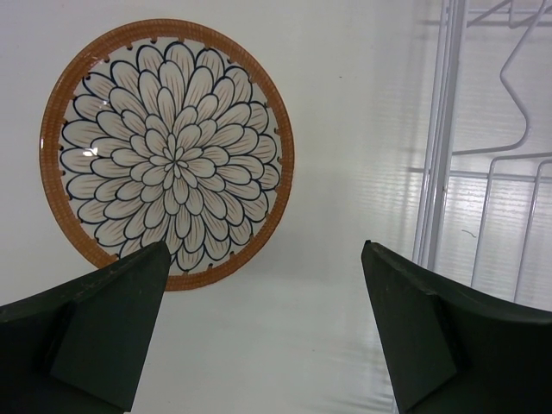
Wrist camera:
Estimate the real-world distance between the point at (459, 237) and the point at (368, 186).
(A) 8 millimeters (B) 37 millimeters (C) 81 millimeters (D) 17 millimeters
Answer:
C
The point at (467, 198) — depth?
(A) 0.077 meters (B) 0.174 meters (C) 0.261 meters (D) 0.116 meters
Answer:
C
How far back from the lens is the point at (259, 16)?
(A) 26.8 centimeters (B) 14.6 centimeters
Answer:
A
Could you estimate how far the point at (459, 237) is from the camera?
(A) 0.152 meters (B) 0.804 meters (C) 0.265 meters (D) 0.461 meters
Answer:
C
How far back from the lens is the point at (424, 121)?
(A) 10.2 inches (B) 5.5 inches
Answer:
A
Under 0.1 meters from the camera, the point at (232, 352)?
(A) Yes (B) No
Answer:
B
